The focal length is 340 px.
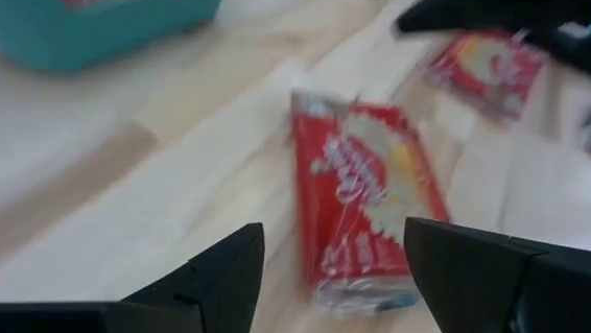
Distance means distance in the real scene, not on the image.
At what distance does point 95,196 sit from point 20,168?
0.158 feet

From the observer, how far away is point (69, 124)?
0.238m

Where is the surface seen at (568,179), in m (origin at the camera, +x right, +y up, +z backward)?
(0.277, -0.013, -0.334)

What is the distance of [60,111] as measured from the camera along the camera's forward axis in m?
0.244

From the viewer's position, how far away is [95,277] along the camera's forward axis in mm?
171

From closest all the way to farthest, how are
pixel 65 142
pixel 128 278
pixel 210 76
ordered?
1. pixel 128 278
2. pixel 65 142
3. pixel 210 76

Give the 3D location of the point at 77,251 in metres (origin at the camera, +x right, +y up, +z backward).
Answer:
(-0.115, -0.045, -0.178)

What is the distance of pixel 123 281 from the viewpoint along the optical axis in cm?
17.3

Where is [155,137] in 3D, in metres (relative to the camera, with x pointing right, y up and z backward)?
(-0.103, 0.021, -0.251)

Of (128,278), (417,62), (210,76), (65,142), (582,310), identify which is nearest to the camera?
(582,310)

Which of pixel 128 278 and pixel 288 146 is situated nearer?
pixel 128 278

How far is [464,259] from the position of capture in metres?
0.074

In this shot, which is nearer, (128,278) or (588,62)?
(128,278)

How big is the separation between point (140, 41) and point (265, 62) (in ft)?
0.369

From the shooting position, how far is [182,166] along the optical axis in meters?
0.239

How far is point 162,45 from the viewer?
12.26 inches

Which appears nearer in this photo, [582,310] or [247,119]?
[582,310]

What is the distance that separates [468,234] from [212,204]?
0.571 ft

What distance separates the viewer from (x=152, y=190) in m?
0.219

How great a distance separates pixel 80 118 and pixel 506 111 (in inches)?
16.68

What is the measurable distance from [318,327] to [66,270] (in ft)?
0.442

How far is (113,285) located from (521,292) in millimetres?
179

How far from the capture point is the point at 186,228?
206 millimetres
